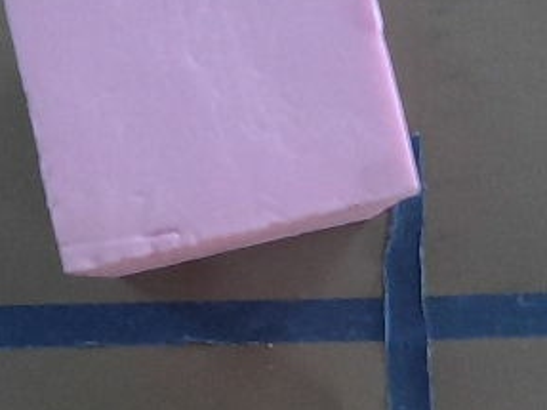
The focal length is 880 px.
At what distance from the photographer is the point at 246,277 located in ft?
0.67

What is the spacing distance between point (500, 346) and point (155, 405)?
8.0 centimetres

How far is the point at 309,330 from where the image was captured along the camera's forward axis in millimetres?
203

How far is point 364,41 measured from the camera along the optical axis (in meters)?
0.15

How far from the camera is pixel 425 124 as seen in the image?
0.21 meters

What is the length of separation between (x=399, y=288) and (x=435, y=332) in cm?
1.3

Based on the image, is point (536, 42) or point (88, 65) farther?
point (536, 42)

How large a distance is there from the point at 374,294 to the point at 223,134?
7.1 cm

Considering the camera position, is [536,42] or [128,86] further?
[536,42]

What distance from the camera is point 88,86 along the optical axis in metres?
0.15

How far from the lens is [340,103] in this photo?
5.89 inches

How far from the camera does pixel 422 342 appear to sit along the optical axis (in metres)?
0.20

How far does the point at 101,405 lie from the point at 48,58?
0.286 feet

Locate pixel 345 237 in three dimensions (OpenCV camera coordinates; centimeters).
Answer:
(1.7, 0.7, 20.5)

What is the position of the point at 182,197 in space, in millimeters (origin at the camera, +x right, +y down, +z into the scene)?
(-15, -1, 147)

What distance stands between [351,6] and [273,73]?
0.02 meters

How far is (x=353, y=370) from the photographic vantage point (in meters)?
0.20

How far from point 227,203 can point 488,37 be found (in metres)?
0.09

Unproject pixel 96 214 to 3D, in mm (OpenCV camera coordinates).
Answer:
(-30, 2, 147)

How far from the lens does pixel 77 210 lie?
0.482 feet
